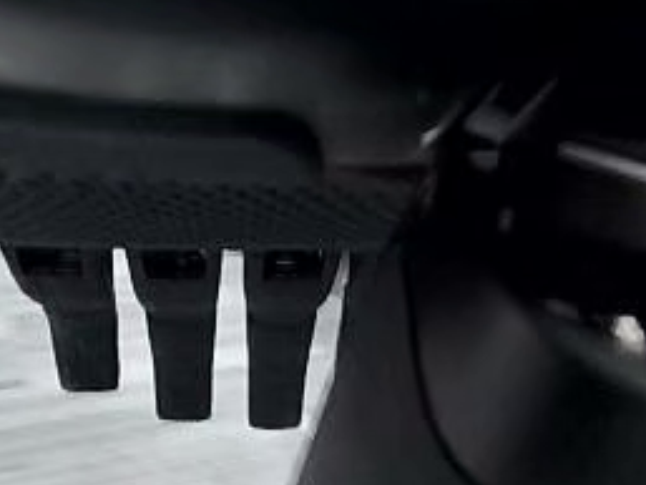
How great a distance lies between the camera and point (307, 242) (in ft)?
0.265

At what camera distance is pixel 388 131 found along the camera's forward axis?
2.38 inches

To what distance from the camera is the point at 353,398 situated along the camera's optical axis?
2.69 inches

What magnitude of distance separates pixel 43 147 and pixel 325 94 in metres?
0.022

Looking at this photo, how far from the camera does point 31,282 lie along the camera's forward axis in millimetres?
122

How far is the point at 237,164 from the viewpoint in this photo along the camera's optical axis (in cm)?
6.4

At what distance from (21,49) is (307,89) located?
0.020 m

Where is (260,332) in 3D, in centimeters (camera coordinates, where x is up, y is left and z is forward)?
(-1.8, 1.3, 15.2)

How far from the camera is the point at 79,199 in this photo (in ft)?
0.242

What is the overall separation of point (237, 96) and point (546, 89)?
0.070 ft

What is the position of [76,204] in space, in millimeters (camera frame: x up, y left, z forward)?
(4, 24, 74)

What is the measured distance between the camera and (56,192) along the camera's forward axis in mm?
71

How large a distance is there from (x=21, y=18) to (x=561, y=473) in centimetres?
5.0

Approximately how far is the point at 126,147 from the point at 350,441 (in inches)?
1.23

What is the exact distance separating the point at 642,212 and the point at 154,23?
0.038m

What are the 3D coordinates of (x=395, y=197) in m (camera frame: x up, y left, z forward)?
(0.004, -0.006, 0.068)

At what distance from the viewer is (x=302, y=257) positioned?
0.120 m

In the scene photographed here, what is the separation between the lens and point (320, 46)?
0.181 feet
